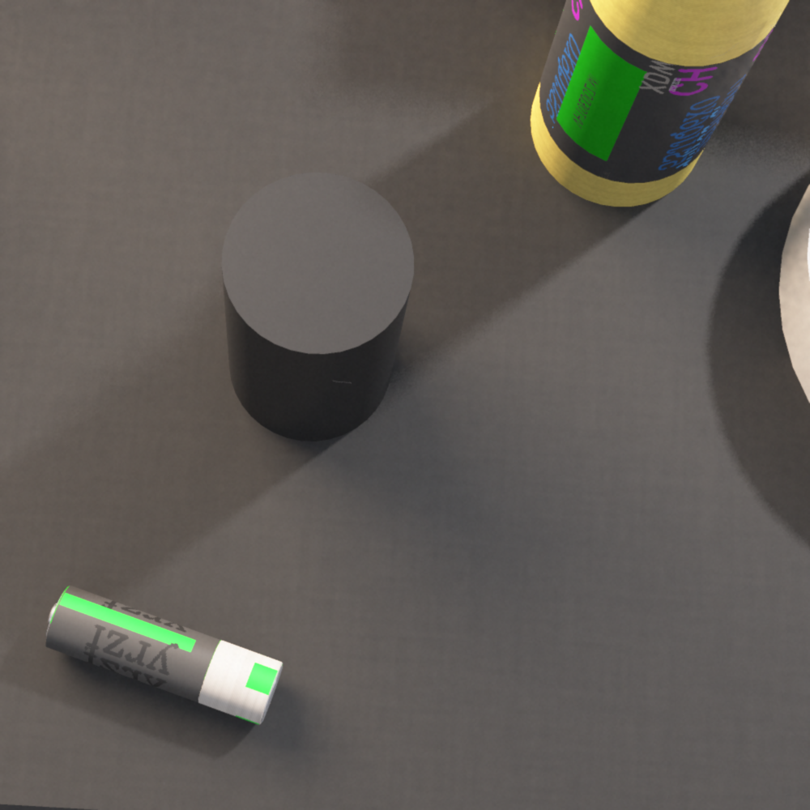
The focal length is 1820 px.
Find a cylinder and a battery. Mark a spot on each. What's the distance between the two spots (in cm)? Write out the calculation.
Cylinder: pixel (314, 303), depth ≈ 35.5 cm
Battery: pixel (163, 654), depth ≈ 38.9 cm
Offset across the image ≈ 8.1 cm
Depth offset = 38.9 − 35.5 = 3.4 cm
Total distance = √(offset across the image² + depth offset²) = √(8.1² + 3.4²) = 8.8 cm
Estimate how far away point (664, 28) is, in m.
0.354
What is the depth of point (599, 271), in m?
0.435
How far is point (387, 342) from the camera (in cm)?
36.8
